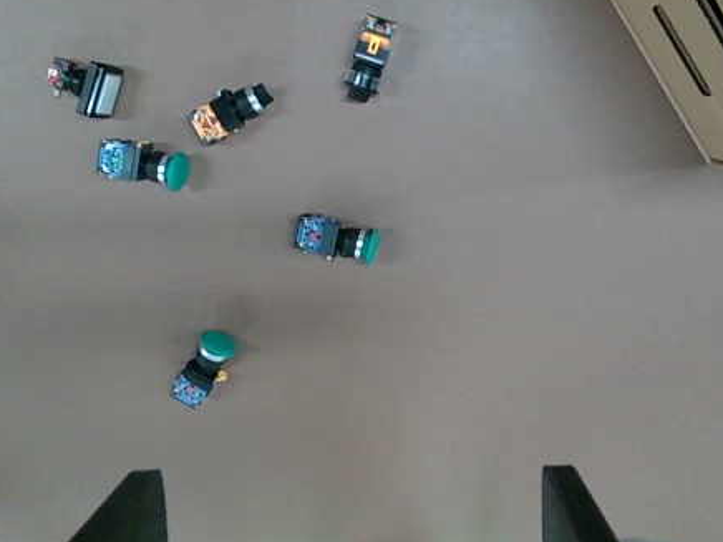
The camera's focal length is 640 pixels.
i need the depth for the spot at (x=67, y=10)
61.0 centimeters
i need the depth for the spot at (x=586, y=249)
63.5 centimeters
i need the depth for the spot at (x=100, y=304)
68.3 centimeters
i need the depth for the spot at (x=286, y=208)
64.4 centimeters
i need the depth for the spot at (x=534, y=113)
60.5 centimeters
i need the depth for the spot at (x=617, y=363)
66.3 centimeters
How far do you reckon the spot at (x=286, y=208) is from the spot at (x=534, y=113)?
26.0 centimeters
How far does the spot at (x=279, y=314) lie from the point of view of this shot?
67.3 centimeters
